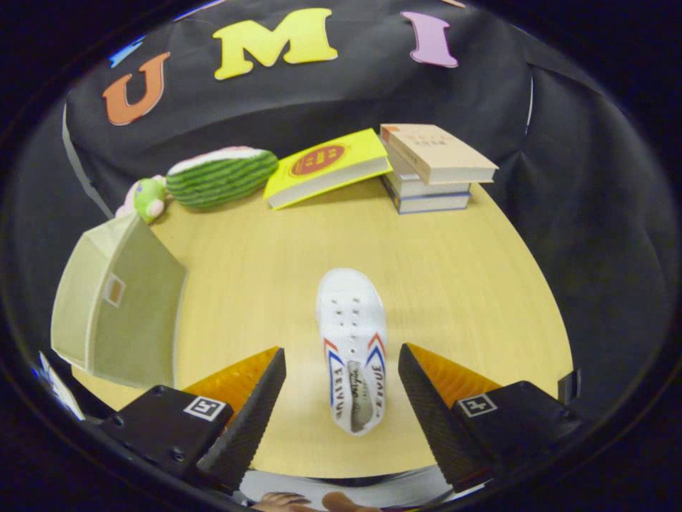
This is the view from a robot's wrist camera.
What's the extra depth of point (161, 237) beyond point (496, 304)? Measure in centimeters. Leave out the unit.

14.3

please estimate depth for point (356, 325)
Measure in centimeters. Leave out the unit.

25.9

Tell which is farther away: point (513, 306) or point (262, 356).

point (513, 306)

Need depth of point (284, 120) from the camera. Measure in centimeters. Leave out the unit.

56.9

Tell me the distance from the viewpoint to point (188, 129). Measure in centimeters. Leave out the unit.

51.0

